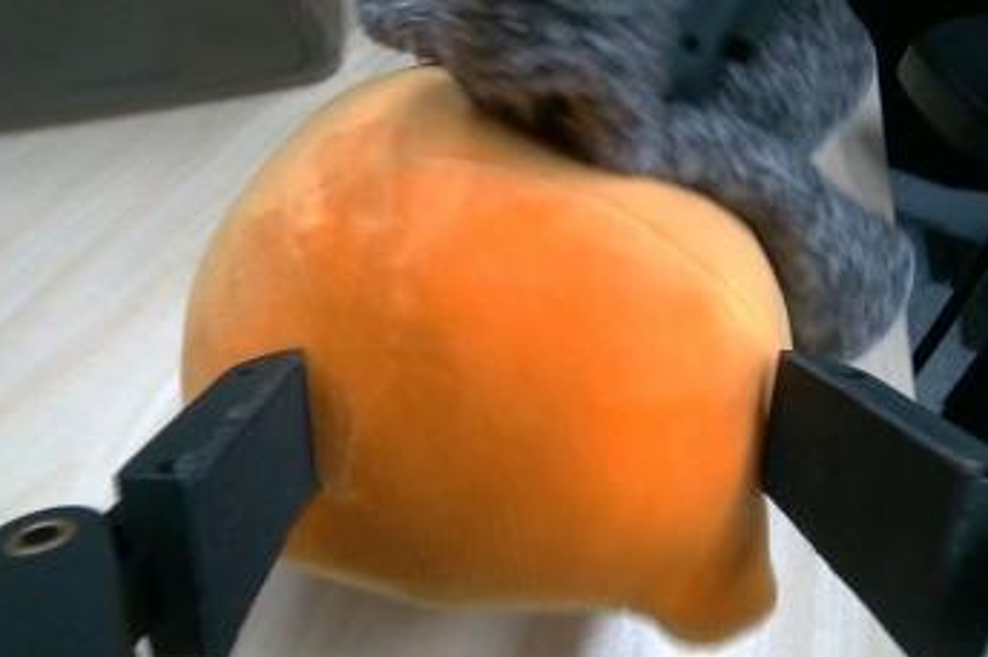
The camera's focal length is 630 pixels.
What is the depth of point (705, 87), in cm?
11.1
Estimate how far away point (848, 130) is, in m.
0.313
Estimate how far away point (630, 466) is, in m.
0.082
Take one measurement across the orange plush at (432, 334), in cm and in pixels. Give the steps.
Real span ≈ 9.0 cm
Opposite edges: (194, 300), (771, 383)
Apparent span = √((771 - 194)² + (383 - 300)²) = 583 px
